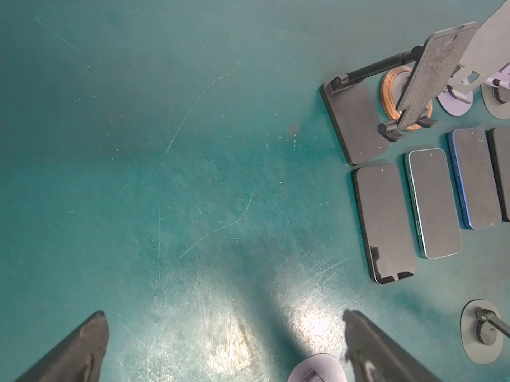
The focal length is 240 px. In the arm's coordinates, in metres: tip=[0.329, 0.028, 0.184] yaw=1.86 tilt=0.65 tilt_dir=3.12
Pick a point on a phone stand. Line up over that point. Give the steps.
Phone stand: at (508, 36)
Where the gripper would land: (187, 267)
Offset right in the image ~ 0.320 m
Offset up in the image ~ 0.225 m
Image right, in the arm's axes = (cos(yaw), sin(yaw)) = (cos(1.86), sin(1.86)) = (-0.285, 0.958)
Image up, in the arm's axes = (-sin(yaw), cos(yaw)) = (-0.958, -0.285)
Move = offset right * image right + offset up * image up = 0.320 * (-0.285, 0.958) + 0.225 * (-0.958, -0.285) = (-0.307, 0.242) m
New position = tip + move = (0.329, 0.028) + (-0.307, 0.242) = (0.022, 0.270) m
Distance to move = sqrt((-0.307)**2 + 0.242**2) = 0.391 m
Lined up already (within 0.02 m)? 0.391 >= 0.02, so no
